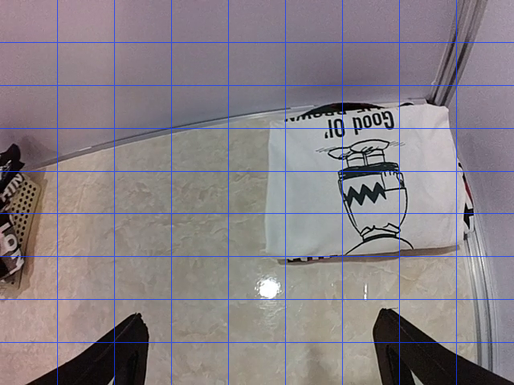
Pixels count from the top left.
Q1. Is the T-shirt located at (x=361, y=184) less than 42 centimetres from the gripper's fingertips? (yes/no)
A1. yes

